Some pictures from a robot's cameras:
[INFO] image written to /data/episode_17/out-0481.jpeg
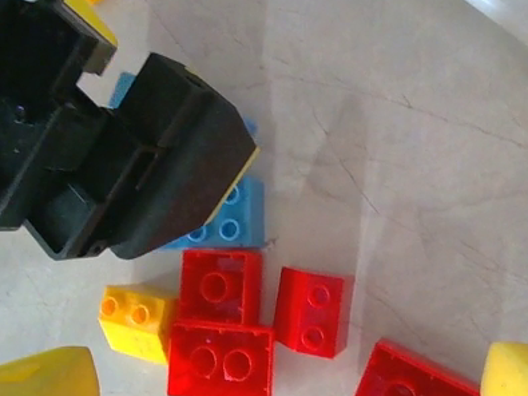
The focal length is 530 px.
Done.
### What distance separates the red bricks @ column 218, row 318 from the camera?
Approx. 9.2 inches.

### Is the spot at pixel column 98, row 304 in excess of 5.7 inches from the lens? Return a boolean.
True

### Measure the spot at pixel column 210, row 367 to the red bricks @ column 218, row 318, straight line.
Approx. 0.8 inches.

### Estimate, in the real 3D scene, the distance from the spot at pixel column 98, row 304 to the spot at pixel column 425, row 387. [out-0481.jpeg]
Approx. 6.5 inches.

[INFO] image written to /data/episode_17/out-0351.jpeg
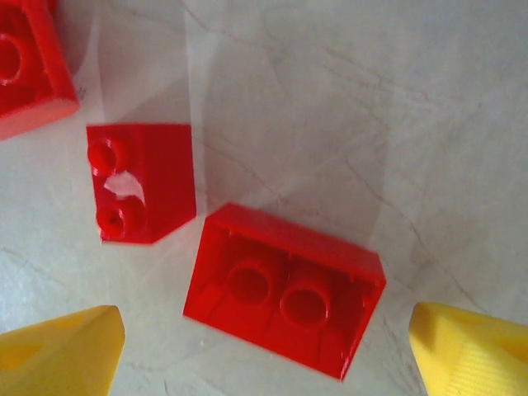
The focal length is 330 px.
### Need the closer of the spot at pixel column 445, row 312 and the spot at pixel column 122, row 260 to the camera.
The spot at pixel column 445, row 312.

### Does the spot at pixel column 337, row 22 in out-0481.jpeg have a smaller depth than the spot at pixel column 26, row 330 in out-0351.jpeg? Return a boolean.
False

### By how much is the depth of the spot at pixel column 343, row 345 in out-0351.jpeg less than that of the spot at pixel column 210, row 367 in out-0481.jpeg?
5.8 inches.

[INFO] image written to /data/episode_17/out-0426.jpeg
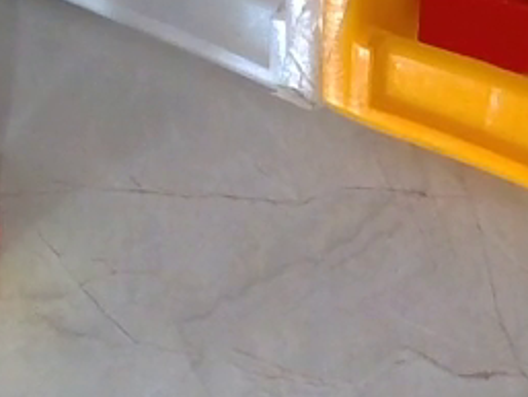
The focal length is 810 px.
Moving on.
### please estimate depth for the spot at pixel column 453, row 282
Approx. 9.0 inches.

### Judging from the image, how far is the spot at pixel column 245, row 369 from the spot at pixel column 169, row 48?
Approx. 4.4 inches.

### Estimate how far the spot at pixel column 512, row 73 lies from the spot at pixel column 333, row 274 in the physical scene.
Approx. 3.3 inches.

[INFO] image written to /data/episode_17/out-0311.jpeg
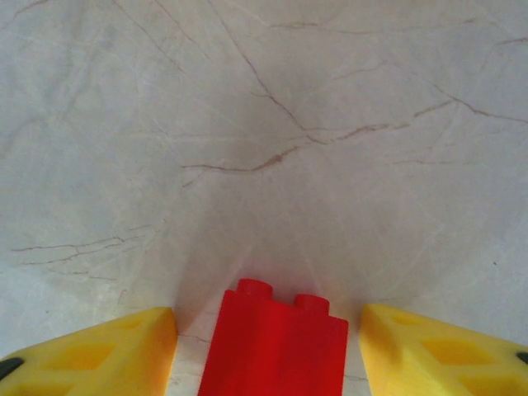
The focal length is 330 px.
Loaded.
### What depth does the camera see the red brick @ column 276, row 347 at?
Approx. 3.0 inches.

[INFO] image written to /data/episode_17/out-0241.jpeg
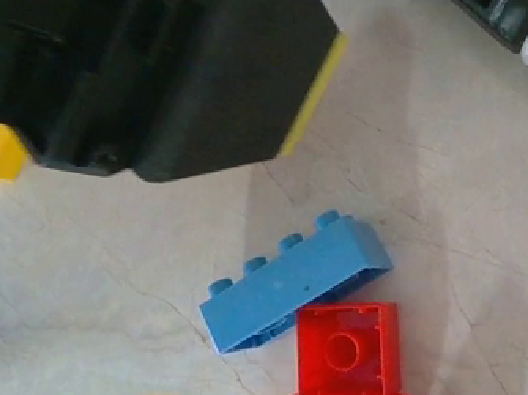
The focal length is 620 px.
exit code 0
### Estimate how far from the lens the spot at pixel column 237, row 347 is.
Approx. 8.9 inches.

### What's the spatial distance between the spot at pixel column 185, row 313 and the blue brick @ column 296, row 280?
Approx. 2.9 inches.

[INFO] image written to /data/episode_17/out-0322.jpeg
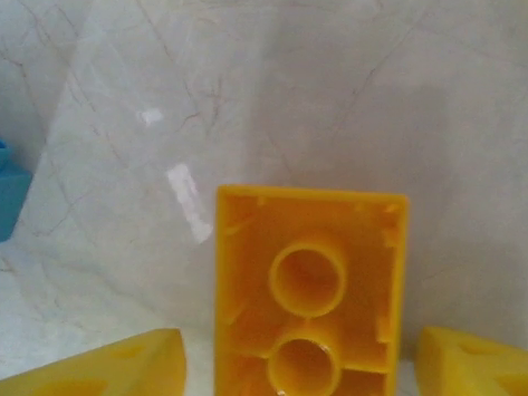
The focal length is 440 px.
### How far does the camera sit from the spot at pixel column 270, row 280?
Approx. 3.0 inches.

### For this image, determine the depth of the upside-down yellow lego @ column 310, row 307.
Approx. 3.0 inches.

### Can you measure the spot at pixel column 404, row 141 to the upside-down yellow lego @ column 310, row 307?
Approx. 1.5 inches.

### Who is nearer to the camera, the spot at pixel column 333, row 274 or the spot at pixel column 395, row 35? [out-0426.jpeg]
The spot at pixel column 395, row 35.

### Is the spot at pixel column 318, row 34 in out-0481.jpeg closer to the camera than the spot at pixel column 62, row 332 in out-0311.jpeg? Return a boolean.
False

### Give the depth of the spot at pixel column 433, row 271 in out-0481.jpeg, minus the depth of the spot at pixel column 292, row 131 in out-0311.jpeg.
5.6 inches.

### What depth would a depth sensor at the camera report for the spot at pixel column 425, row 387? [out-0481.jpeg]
Approx. 7.9 inches.

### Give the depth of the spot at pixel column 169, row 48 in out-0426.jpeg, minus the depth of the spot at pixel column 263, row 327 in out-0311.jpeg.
8.0 inches.

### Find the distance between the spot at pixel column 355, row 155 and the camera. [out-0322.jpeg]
Approx. 3.6 inches.

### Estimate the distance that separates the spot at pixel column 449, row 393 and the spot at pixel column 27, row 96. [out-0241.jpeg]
Approx. 6.4 inches.

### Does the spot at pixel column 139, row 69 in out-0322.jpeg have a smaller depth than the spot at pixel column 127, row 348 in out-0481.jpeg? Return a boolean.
True

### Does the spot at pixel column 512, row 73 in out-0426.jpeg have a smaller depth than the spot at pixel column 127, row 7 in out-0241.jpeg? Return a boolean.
False

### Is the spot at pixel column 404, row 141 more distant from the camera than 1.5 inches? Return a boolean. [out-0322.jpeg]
True

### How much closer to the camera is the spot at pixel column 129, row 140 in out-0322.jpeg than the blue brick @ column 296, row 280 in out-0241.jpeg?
4.2 inches.

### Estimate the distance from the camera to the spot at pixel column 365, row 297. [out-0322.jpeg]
Approx. 3.2 inches.

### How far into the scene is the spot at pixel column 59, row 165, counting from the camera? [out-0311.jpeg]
Approx. 3.2 inches.

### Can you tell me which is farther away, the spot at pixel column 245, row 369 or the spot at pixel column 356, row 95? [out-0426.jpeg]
The spot at pixel column 245, row 369.

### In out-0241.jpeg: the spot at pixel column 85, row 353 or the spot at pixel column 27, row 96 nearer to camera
The spot at pixel column 27, row 96.

